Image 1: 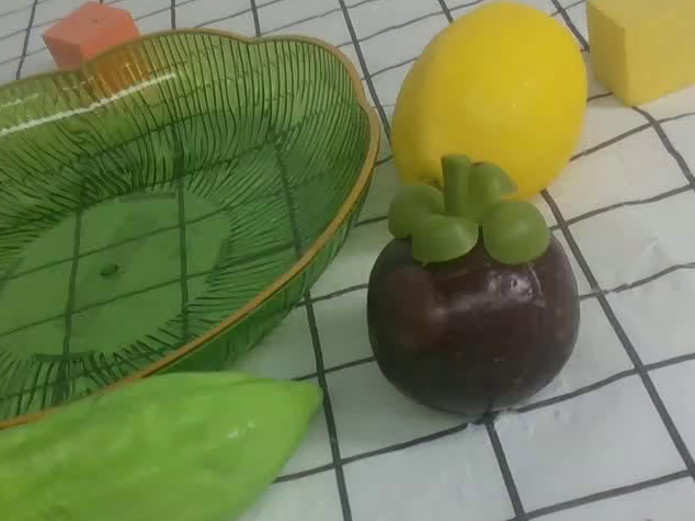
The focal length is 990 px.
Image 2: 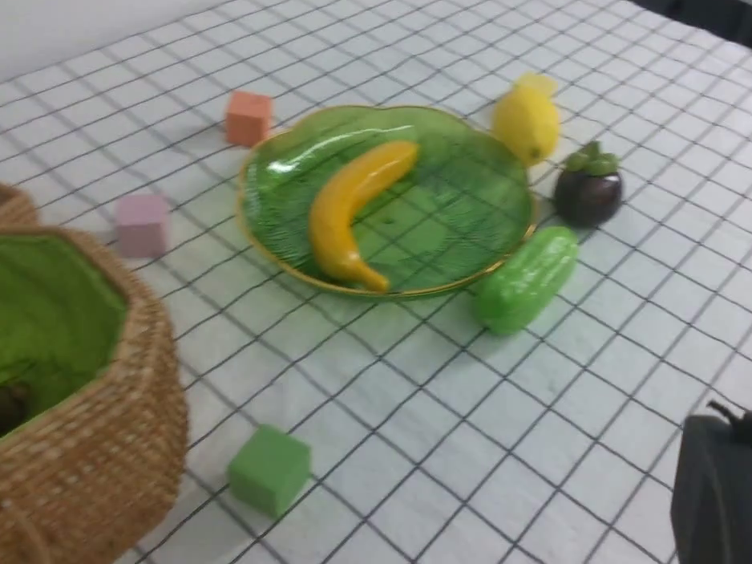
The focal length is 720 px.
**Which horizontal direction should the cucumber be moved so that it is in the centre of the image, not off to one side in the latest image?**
Left

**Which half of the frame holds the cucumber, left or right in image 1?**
Left

